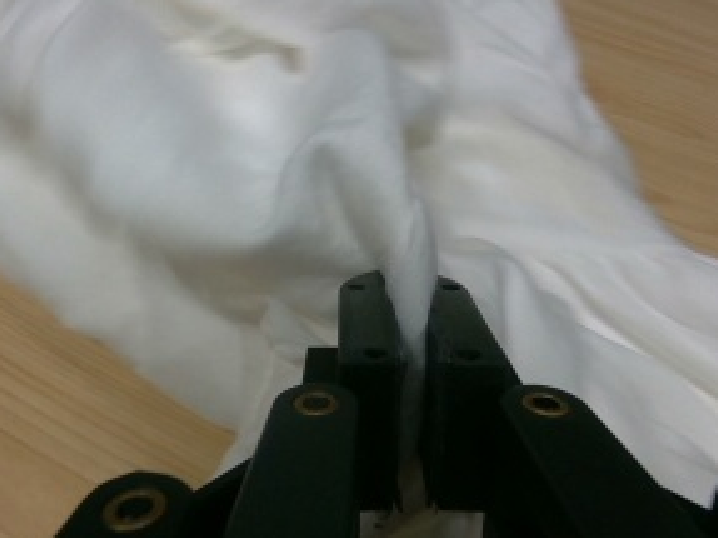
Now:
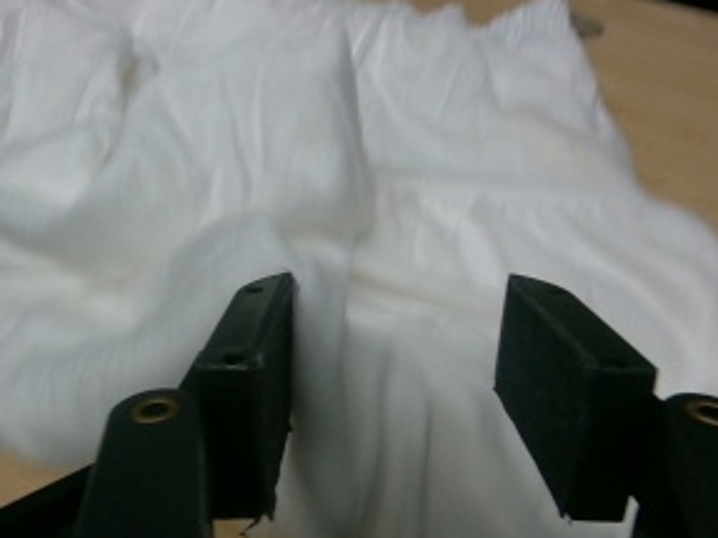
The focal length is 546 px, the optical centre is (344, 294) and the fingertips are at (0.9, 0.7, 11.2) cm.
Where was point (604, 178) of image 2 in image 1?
[614, 212]
